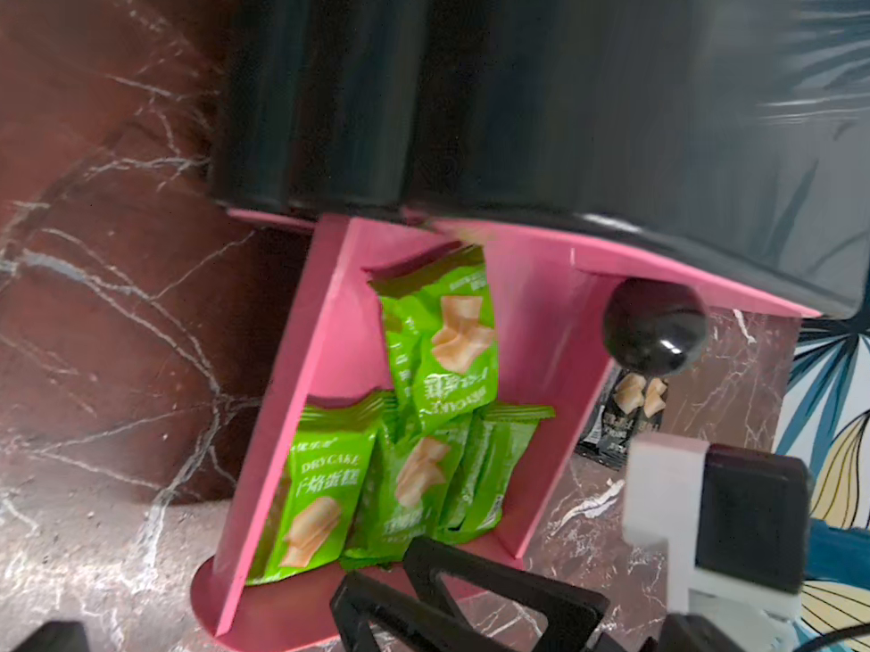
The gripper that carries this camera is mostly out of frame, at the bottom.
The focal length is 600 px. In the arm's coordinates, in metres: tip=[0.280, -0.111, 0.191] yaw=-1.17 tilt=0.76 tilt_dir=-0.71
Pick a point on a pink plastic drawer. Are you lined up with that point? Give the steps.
Pink plastic drawer: at (554, 273)
Spot straight below the gripper: (71, 385)
Error right in the picture: about 0.196 m
Error up in the picture: about 0.032 m
Picture right, in the arm's axes = (cos(yaw), sin(yaw)) = (cos(-1.17), sin(-1.17)) = (0.390, -0.921)
Picture up, in the arm's axes = (-sin(yaw), cos(yaw)) = (0.921, 0.390)
Move = error right * picture right + error up * picture up = 0.196 * (0.390, -0.921) + 0.032 * (0.921, 0.390) = (0.106, -0.168) m
New position = tip + move = (0.280, -0.111) + (0.106, -0.168) = (0.386, -0.279) m
Length of the move = sqrt(0.106^2 + (-0.168)^2) = 0.199 m
Lined up (within 0.02 m)? 0.199 >= 0.02, so no
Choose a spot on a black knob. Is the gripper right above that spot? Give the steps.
Black knob: at (655, 314)
Spot straight below the gripper: (71, 385)
Error right in the picture: about 0.124 m
Error up in the picture: about 0.032 m
Picture right, in the arm's axes = (cos(yaw), sin(yaw)) = (cos(-1.17), sin(-1.17)) = (0.390, -0.921)
Picture up, in the arm's axes = (-sin(yaw), cos(yaw)) = (0.921, 0.390)
Move = error right * picture right + error up * picture up = 0.124 * (0.390, -0.921) + 0.032 * (0.921, 0.390) = (0.078, -0.102) m
New position = tip + move = (0.280, -0.111) + (0.078, -0.102) = (0.358, -0.213) m
Length of the move = sqrt(0.078^2 + (-0.102)^2) = 0.128 m
Lined up (within 0.02 m)? 0.128 >= 0.02, so no
